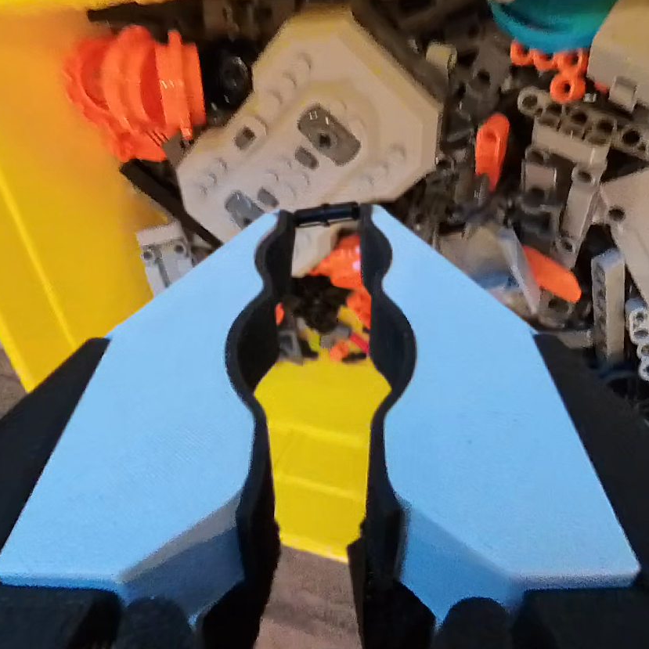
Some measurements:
The image puts the spot at (591, 169) at a depth of 18.4 centimeters.
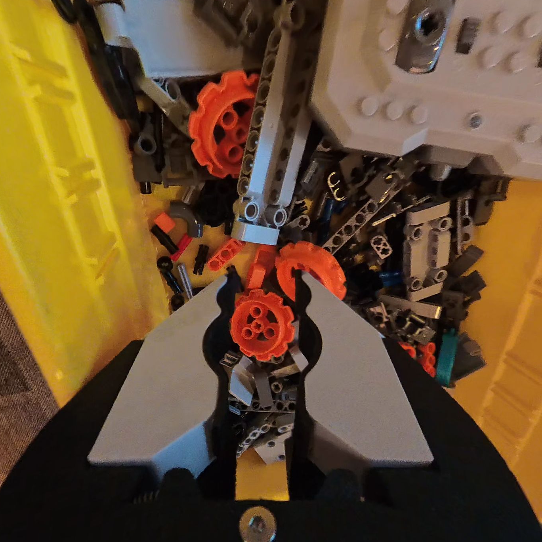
The image puts the spot at (57, 382) at a depth of 7.2 centimeters.
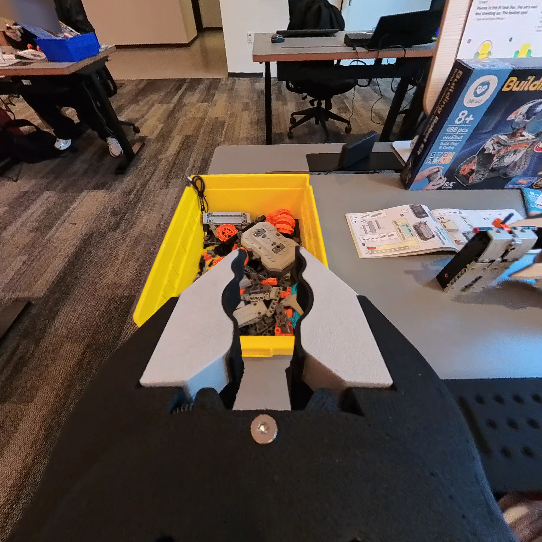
The image puts the spot at (260, 29) at a depth of 331.6 centimeters.
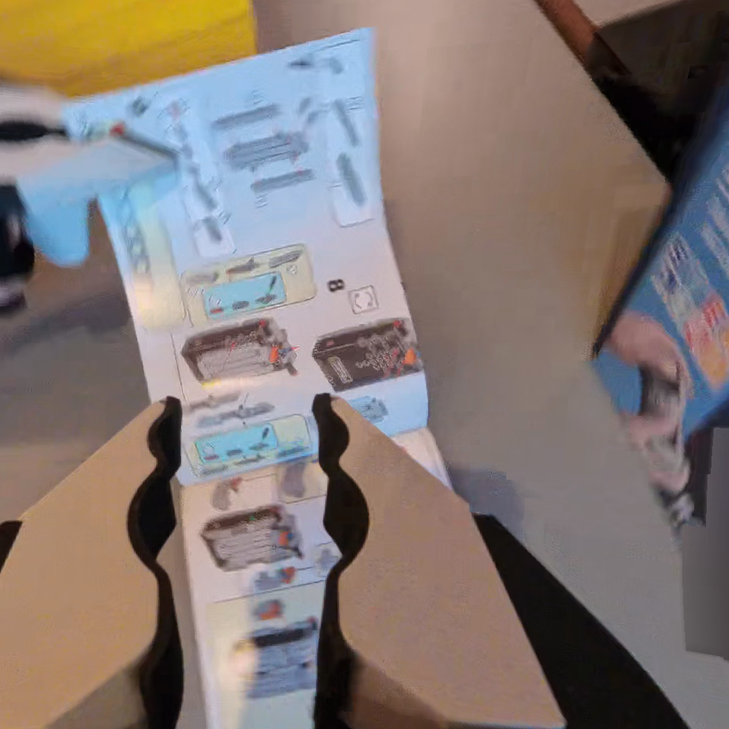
The image puts the spot at (34, 310) at a depth of 33.1 centimeters.
